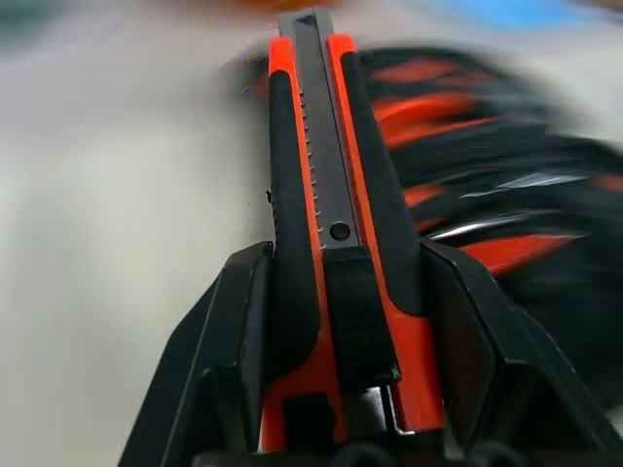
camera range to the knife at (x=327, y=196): 0.11m
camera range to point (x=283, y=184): 0.11m
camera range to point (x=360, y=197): 0.10m
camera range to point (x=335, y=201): 0.10m
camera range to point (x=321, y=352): 0.08m
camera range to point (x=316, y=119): 0.12m
